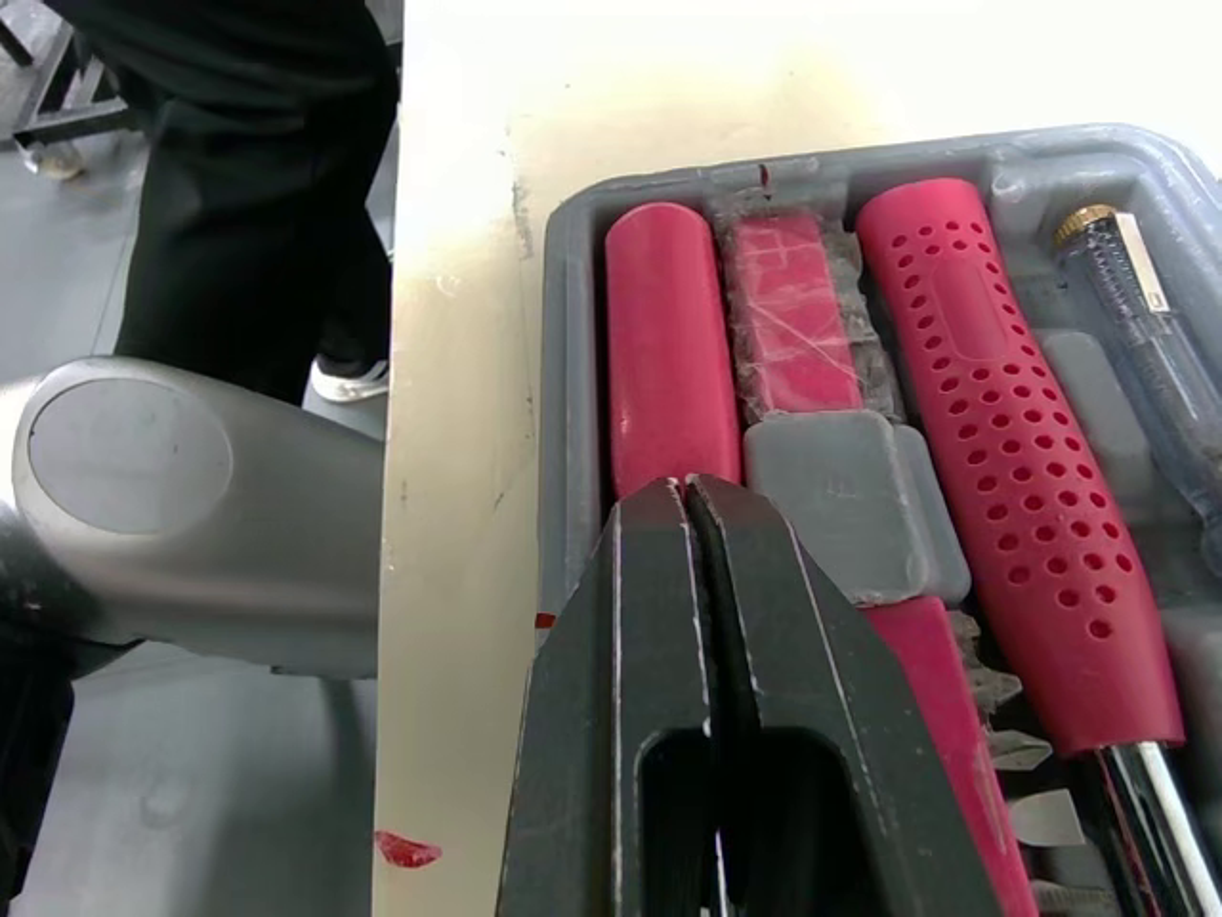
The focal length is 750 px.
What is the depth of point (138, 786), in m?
0.889
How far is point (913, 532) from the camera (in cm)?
10.5
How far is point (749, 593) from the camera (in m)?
0.068
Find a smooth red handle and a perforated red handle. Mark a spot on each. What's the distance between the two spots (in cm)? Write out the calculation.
Smooth red handle: at (671, 325), depth ≈ 12.4 cm
Perforated red handle: at (974, 383), depth ≈ 11.4 cm
Gap across the image ≈ 4.7 cm
Depth gap = 12.4 - 11.4 = 1.0 cm
Total distance = √(gap across the image² + depth gap²) = √(4.7² + 1.0²) = 4.8 cm
